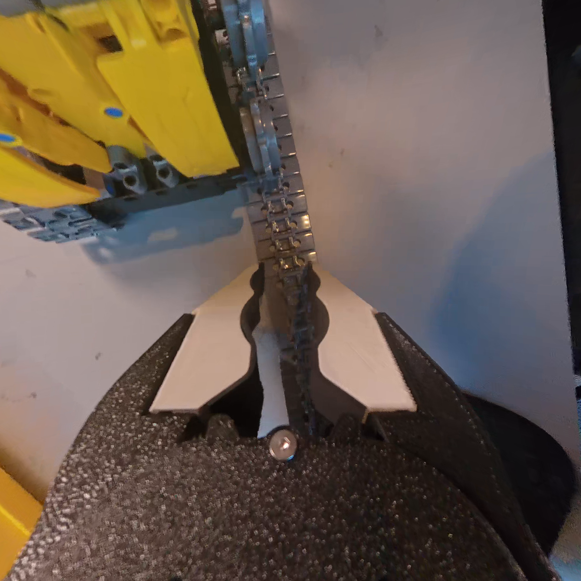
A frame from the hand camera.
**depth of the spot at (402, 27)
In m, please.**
The depth of the spot at (402, 27) is 0.153 metres.

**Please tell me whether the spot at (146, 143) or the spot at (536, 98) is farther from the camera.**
Comparing the spot at (146, 143) with the spot at (536, 98), the object at greater depth is the spot at (536, 98).

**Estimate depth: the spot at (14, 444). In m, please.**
The estimated depth of the spot at (14, 444) from the camera is 0.164 metres.

